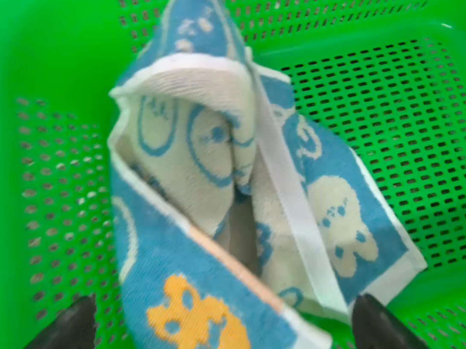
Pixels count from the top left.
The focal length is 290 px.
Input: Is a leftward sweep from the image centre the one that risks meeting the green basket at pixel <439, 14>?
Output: No.
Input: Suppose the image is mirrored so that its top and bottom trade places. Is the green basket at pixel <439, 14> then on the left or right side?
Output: Right.
